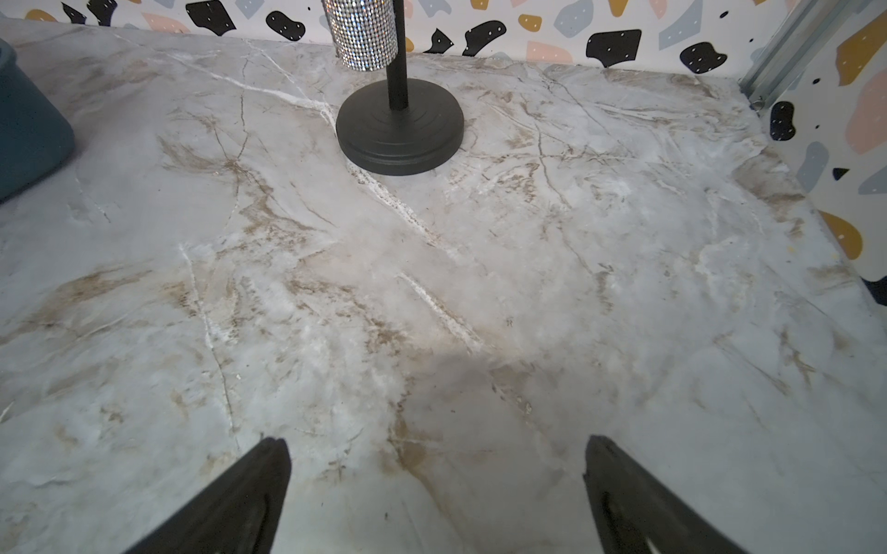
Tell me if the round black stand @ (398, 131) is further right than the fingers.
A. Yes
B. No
B. No
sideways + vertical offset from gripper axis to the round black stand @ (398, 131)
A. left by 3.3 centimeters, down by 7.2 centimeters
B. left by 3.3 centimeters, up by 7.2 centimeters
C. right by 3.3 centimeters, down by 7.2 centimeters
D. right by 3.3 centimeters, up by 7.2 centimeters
B. left by 3.3 centimeters, up by 7.2 centimeters
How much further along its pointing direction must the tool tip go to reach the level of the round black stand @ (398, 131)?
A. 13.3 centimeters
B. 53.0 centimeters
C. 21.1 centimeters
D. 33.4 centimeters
C. 21.1 centimeters
